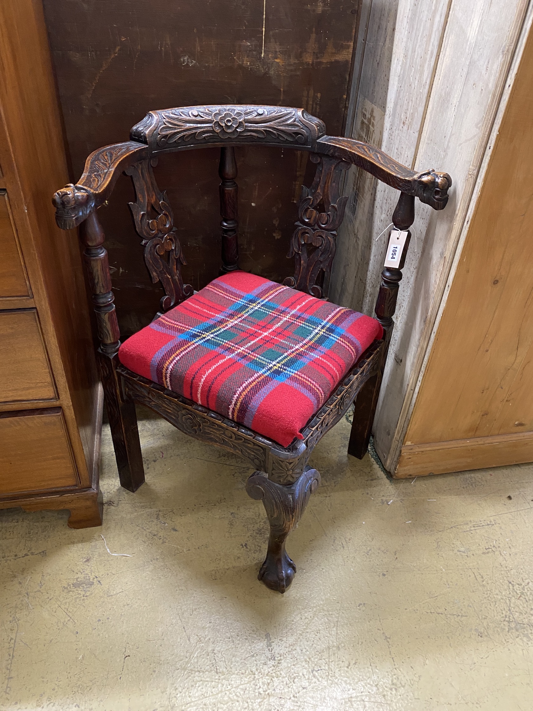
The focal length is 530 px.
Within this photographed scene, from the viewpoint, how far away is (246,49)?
1.30 meters

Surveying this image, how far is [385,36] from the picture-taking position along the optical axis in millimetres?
1352

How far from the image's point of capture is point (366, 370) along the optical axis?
4.33 feet

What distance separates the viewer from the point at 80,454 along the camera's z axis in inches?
50.0

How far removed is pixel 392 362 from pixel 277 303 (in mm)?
397

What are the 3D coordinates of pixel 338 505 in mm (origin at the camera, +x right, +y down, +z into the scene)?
(202, 421, 1489)

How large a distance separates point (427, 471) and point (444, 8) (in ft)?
3.83

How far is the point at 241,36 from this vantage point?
1.29 meters

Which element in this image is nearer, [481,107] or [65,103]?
[481,107]

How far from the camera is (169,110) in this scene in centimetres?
121

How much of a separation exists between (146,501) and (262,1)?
4.26ft

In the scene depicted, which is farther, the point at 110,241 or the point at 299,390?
the point at 110,241

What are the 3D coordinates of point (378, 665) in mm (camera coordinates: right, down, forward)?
(245, 676, 1161)

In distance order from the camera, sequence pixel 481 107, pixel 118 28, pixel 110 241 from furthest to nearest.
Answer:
pixel 110 241
pixel 118 28
pixel 481 107

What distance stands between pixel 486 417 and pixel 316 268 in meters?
0.64

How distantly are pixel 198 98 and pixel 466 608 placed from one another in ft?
4.66

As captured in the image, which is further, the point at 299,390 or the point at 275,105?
the point at 275,105

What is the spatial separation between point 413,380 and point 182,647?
2.76ft

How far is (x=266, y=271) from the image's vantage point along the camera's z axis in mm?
1688

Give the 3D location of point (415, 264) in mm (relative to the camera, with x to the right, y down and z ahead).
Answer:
(372, -228, 1328)

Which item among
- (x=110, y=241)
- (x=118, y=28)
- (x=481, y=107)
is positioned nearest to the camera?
(x=481, y=107)

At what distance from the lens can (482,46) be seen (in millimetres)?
1010

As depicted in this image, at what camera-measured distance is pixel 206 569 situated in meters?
1.32
